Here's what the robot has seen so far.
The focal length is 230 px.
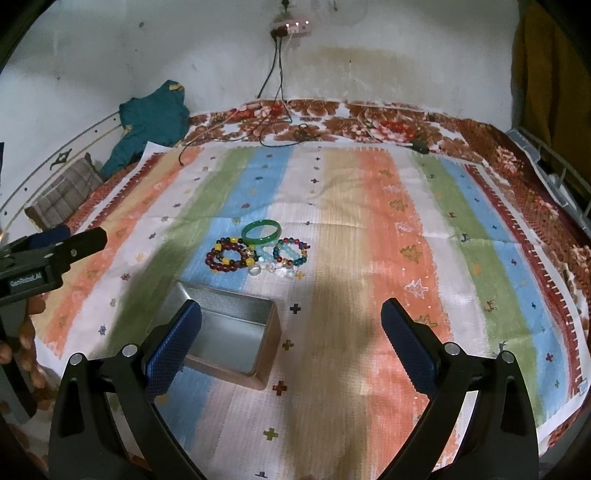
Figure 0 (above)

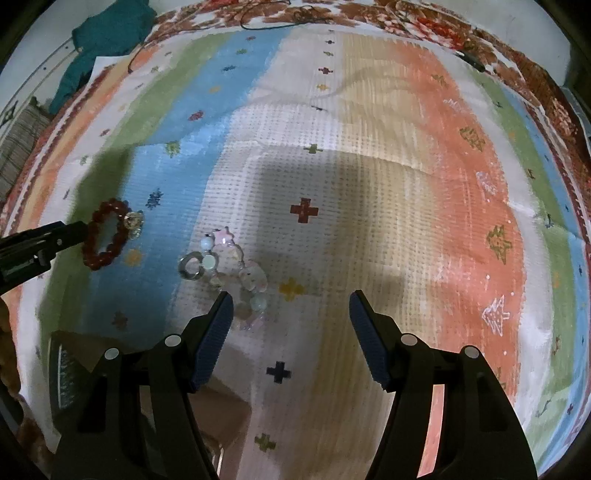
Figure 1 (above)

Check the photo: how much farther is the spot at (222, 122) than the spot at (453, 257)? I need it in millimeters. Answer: The camera's distance to the spot at (222, 122) is greater than its distance to the spot at (453, 257) by 54 mm.
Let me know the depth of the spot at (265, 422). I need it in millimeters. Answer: The spot at (265, 422) sits 117 mm from the camera.
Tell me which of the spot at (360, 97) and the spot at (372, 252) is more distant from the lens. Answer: Seen from the camera, of the spot at (360, 97) and the spot at (372, 252) the further one is the spot at (360, 97).
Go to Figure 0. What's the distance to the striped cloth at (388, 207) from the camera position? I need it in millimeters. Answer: The scene depth at the striped cloth at (388, 207) is 453 mm.
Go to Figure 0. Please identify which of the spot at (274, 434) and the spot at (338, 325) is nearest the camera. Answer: Between the spot at (274, 434) and the spot at (338, 325), the one that comes first in depth is the spot at (274, 434).
